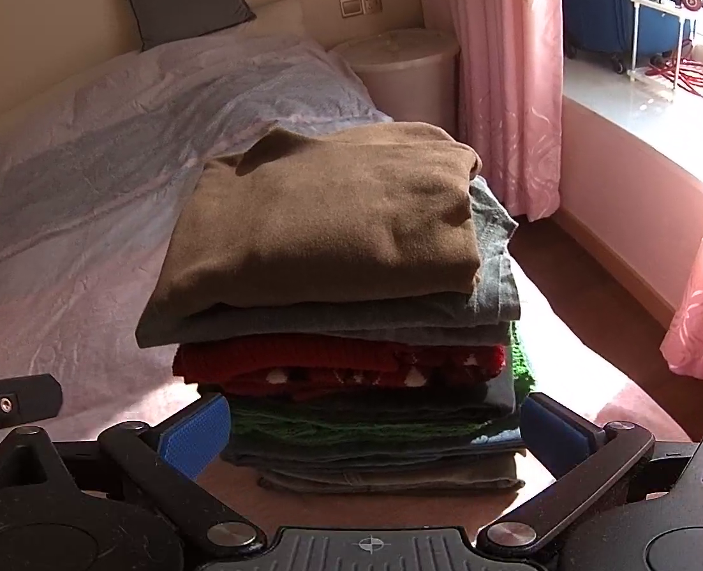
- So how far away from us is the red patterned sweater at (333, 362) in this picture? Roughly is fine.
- It's 34 centimetres away.
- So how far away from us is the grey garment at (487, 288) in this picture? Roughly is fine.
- It's 31 centimetres away.
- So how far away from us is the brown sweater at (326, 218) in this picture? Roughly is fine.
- It's 32 centimetres away.
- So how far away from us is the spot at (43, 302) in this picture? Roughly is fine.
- It's 81 centimetres away.
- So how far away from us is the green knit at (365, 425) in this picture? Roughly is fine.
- It's 41 centimetres away.
